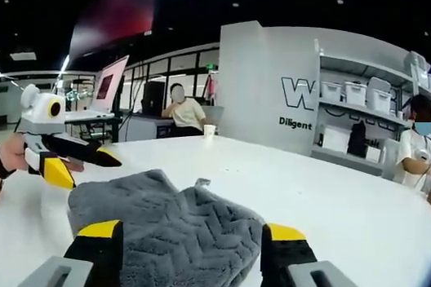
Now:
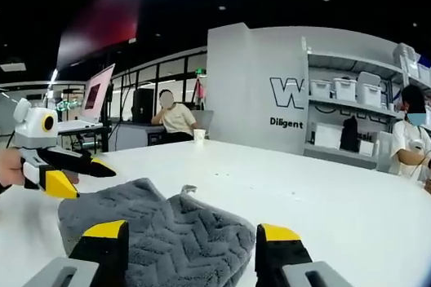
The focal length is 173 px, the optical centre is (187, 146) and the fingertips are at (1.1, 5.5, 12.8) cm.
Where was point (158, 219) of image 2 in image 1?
[173, 210]
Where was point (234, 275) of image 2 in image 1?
[244, 269]
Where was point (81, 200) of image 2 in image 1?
[92, 189]
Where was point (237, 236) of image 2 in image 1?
[249, 230]
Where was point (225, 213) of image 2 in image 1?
[239, 206]
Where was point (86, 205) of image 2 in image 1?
[98, 194]
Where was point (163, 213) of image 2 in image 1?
[178, 204]
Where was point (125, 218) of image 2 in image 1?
[138, 207]
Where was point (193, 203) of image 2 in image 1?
[207, 195]
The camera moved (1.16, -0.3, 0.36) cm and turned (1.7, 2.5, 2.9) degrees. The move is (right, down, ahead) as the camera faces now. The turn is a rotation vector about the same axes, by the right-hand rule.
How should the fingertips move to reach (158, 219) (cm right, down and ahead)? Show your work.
Match in image 1: (173, 210)
Lens distortion: too large to triangulate
Depth ≈ 16.9 cm
Right of the camera ≈ -3.0 cm
Down from the camera ≈ 7.7 cm
From the fingertips = (right, down, depth) − fingertips = (-3.0, 7.7, 16.9) − (1.1, 5.5, 12.8) = (-4.1, 2.2, 4.1) cm
If I closed now, would that point be between the fingertips? no
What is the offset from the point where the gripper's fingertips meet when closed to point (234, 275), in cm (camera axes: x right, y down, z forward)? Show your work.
Match in image 1: (244, 269)
Lens distortion: too large to triangulate
Depth ≈ 13.4 cm
Right of the camera ≈ 4.8 cm
Down from the camera ≈ 13.1 cm
From the fingertips = (right, down, depth) − fingertips = (4.8, 13.1, 13.4) − (1.1, 5.5, 12.8) = (3.7, 7.6, 0.6) cm
If I closed now, would that point be between the fingertips? no
